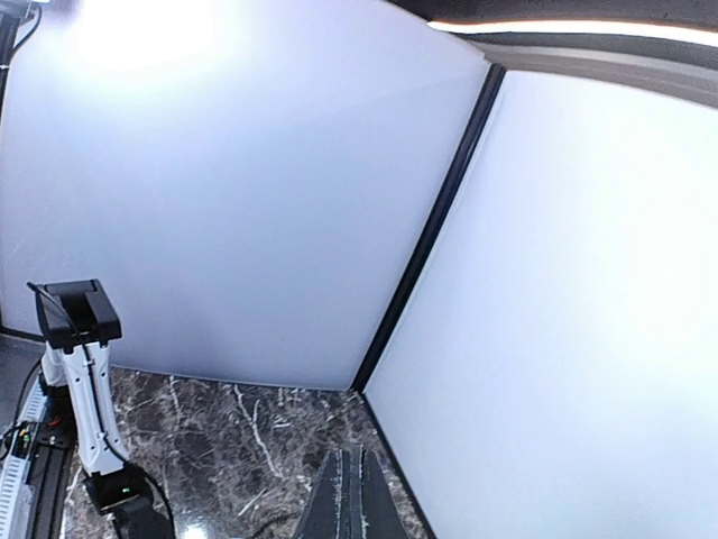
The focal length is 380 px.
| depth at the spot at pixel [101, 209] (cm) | 66.0 |
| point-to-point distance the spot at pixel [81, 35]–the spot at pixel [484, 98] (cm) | 86.3 |
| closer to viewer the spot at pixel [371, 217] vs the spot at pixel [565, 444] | spot at pixel [565, 444] |
